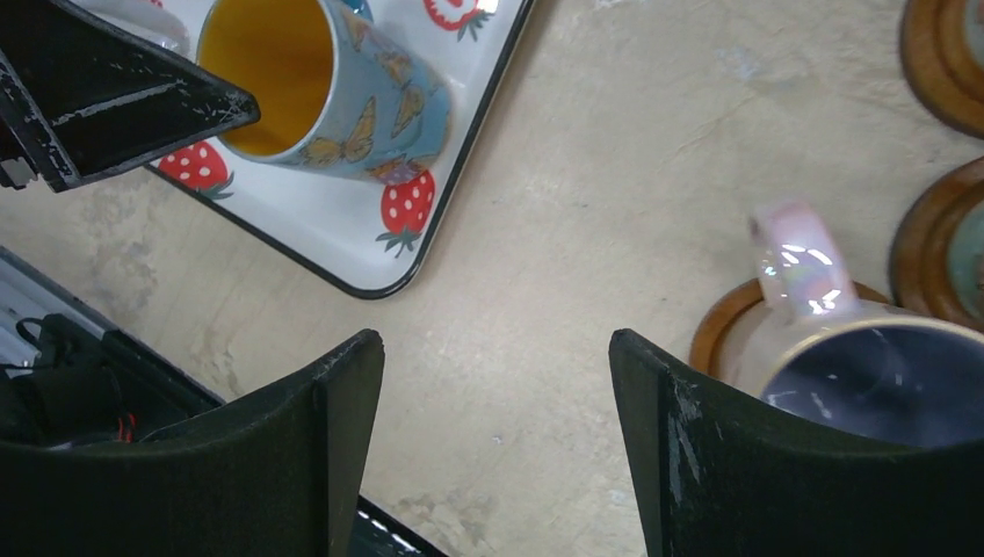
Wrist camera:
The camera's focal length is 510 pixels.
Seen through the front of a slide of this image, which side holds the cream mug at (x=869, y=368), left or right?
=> Right
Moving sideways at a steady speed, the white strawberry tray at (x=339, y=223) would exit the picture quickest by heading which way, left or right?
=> Left
